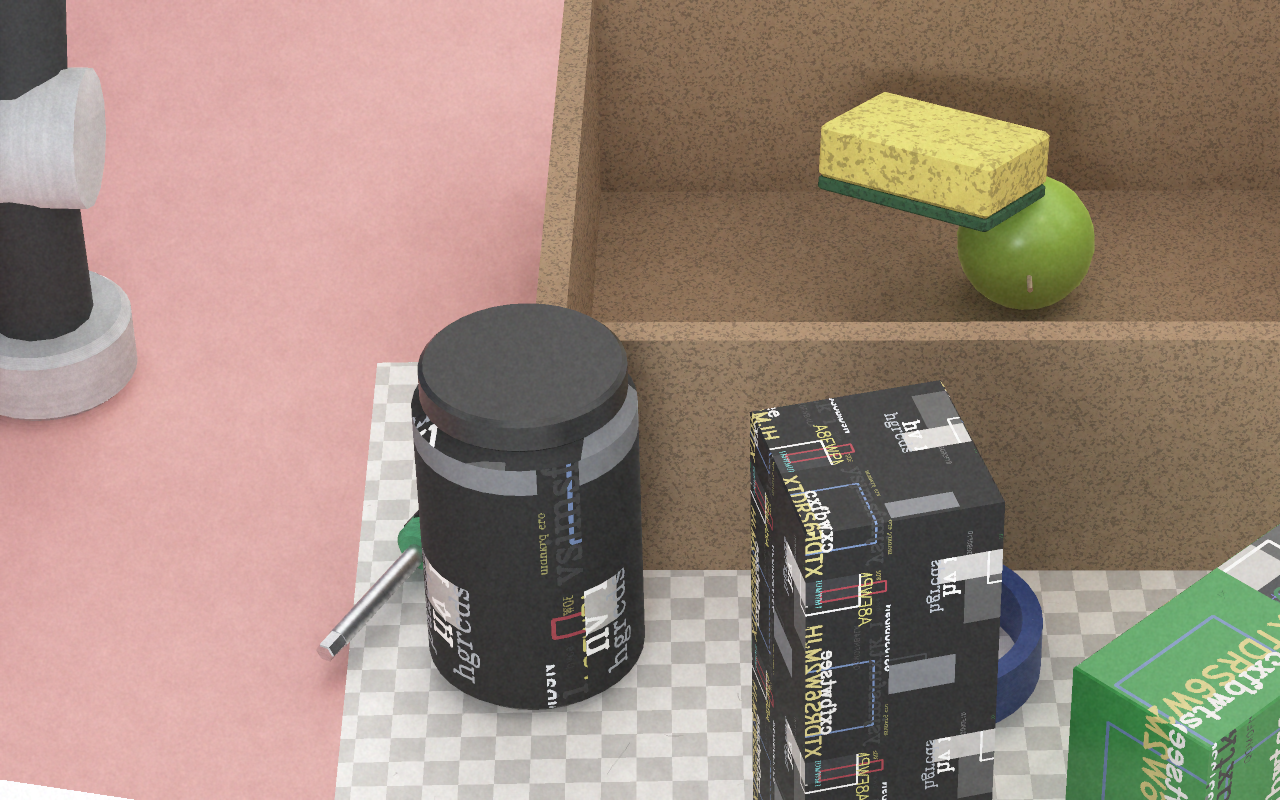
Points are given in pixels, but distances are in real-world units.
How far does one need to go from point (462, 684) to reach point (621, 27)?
38.7cm

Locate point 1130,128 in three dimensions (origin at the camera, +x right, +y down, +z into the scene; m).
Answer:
(0.235, -0.130, 1.772)

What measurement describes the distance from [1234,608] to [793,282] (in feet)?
1.232

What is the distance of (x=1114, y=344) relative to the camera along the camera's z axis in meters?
1.495

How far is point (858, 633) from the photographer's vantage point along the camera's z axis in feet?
4.312

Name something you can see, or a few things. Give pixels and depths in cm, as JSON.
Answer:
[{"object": "sponge", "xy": [933, 161], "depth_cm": 163.5}]

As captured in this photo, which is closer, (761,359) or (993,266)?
(761,359)

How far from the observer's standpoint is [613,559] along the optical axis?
146.8 cm

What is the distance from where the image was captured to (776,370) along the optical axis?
1508 mm

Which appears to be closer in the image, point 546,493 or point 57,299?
point 546,493

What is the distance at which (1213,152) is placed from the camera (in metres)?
1.778

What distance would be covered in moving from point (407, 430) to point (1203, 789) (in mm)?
442

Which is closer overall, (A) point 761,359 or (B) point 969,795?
(B) point 969,795

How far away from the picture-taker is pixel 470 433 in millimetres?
1422

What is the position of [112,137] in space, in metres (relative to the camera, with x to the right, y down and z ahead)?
(-0.265, -0.132, 1.860)

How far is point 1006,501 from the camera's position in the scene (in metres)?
1.545

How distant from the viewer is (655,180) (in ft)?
5.898

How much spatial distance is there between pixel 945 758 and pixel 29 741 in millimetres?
383
